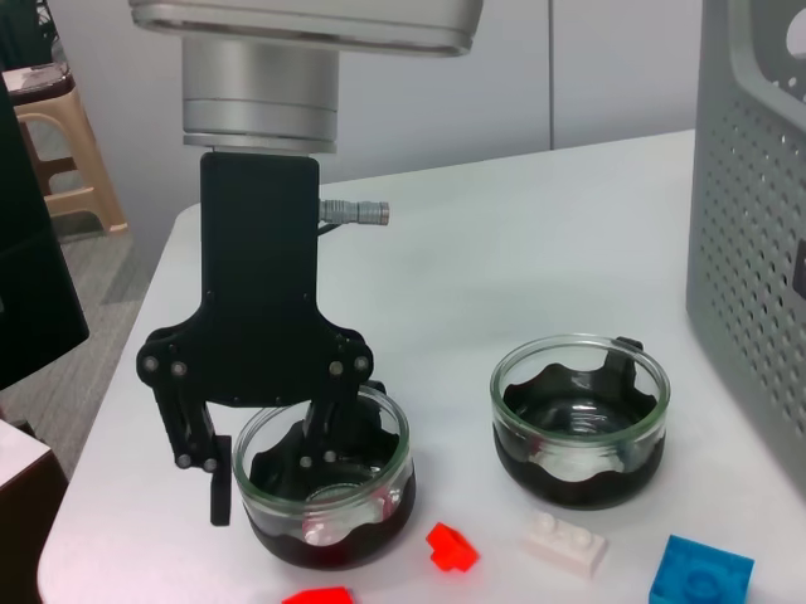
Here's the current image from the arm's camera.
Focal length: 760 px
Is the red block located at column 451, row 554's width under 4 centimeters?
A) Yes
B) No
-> A
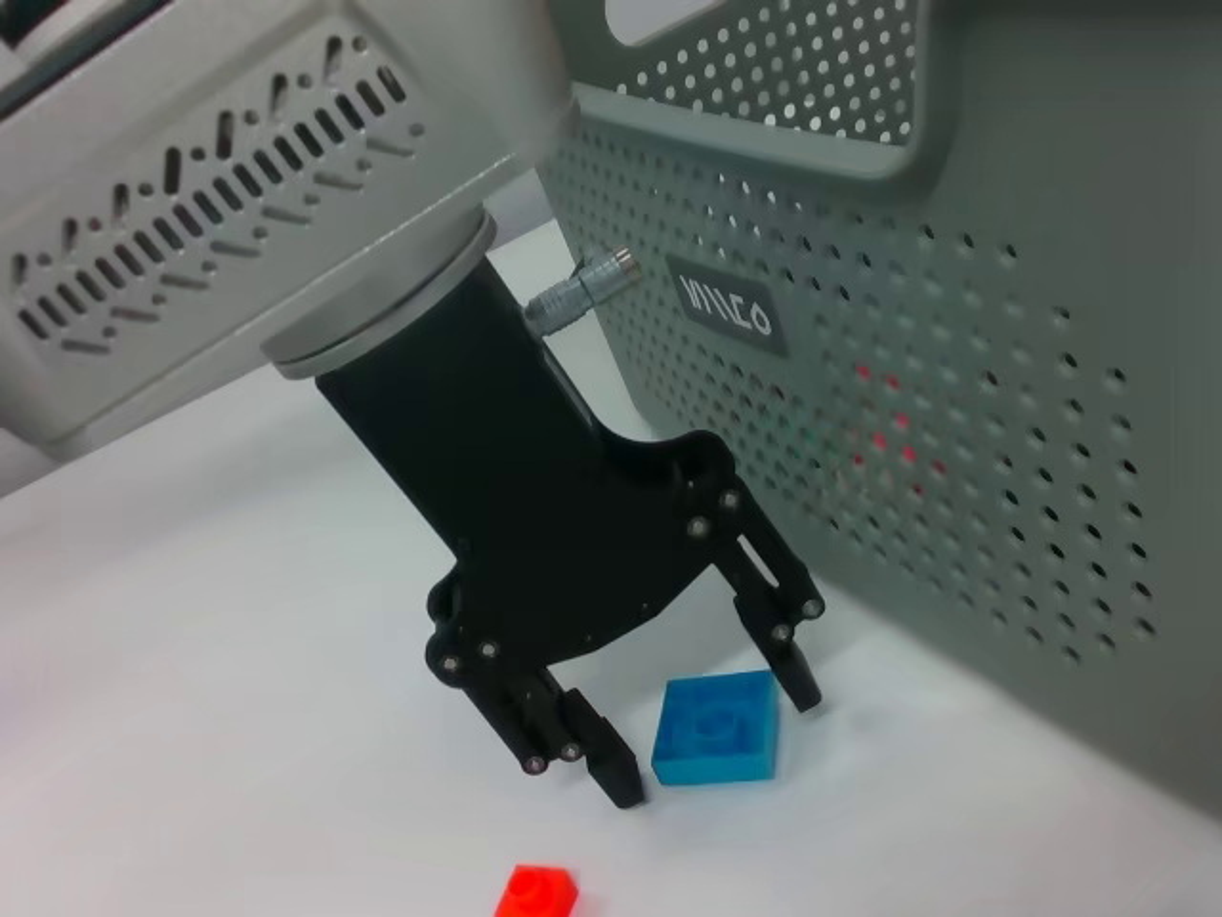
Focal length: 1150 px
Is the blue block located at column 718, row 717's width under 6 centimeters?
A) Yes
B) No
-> A
